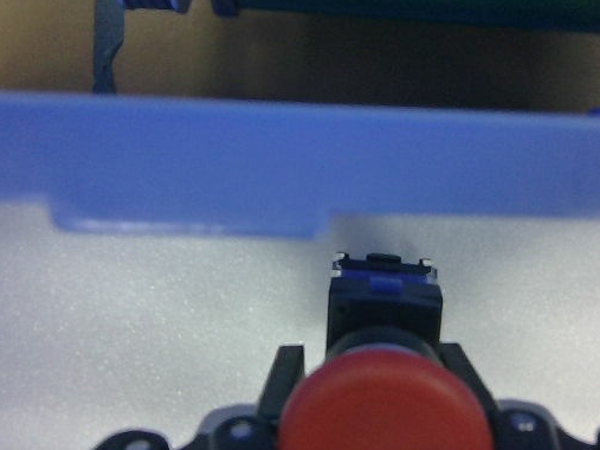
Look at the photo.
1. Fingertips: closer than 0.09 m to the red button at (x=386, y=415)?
Yep.
